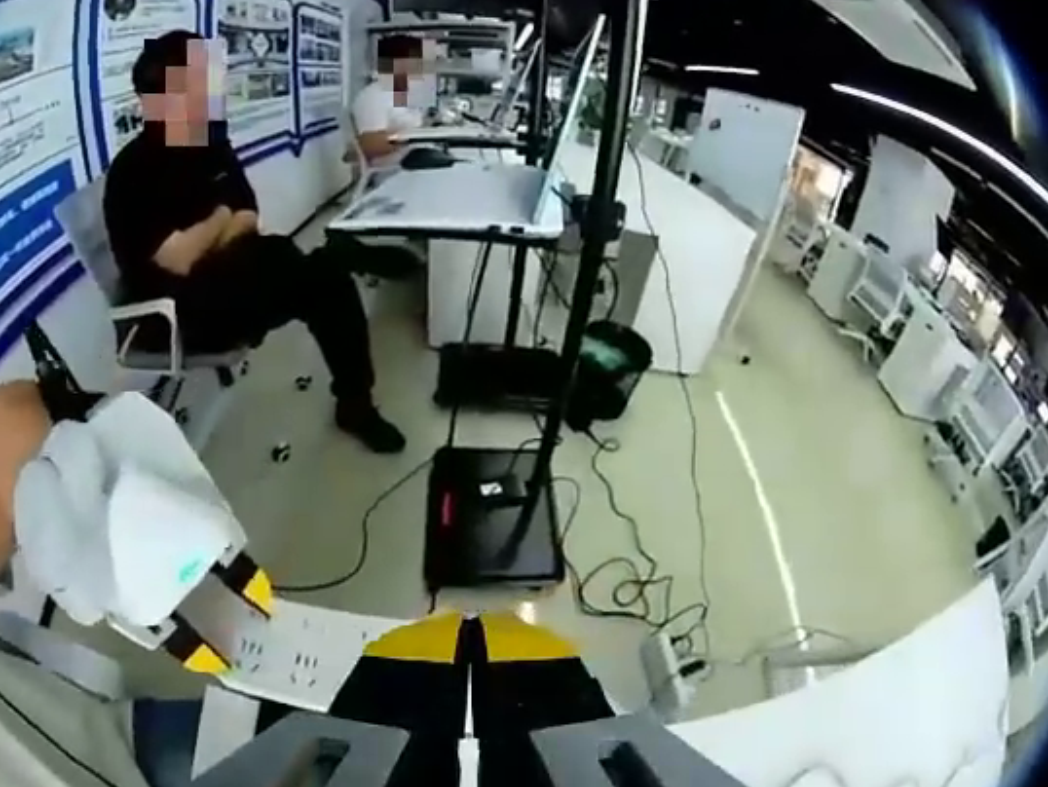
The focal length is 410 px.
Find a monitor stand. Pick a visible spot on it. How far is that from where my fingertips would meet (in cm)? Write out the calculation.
Where the fingertips would meet: at (504, 596), depth ≈ 12.8 cm
Monitor stand: at (478, 486), depth ≈ 116.2 cm
Ahead = object depth - fingertip depth = 116.2 - 12.8 = 103.4 cm
Right of the fingertips ≈ 1.1 cm
Down from the fingertips ≈ 10.7 cm
Straight-line distance = √(ahead² + right² + down²) = √(103.4² + 1.1² + 10.7²) = 104.0 cm
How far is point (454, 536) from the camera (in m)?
1.06
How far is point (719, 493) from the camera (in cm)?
124.2
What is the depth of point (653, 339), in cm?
155.7
